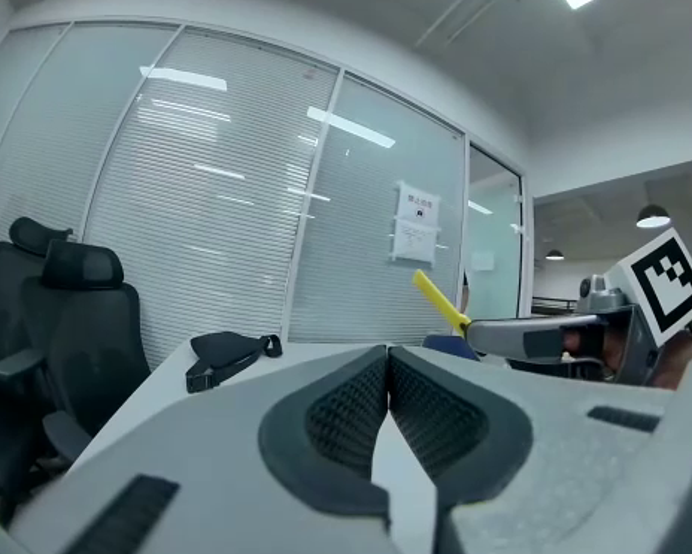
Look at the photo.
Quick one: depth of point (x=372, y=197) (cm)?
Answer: Looks like 117.1 centimeters.
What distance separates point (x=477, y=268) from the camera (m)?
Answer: Approximately 1.550 meters.
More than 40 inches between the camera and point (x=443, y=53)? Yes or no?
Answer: Yes.
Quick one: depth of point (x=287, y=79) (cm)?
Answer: About 96.1 centimeters from the camera.
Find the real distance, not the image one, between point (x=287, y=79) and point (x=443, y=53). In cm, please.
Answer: Around 147.0 centimeters, point to point.
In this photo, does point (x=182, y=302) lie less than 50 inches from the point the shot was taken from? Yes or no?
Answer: Yes.
